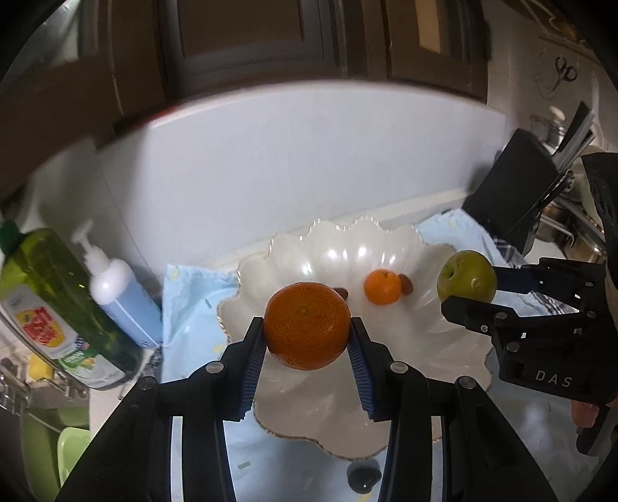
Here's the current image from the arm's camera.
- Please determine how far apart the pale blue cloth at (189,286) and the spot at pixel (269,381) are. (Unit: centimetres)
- around 15.9 centimetres
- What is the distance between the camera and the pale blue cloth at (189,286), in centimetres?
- around 27.7 centimetres
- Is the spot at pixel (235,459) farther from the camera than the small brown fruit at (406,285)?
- nope
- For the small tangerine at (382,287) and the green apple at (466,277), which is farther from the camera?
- the small tangerine
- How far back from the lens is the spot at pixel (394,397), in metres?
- around 0.067 metres
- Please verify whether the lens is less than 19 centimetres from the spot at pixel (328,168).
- nope
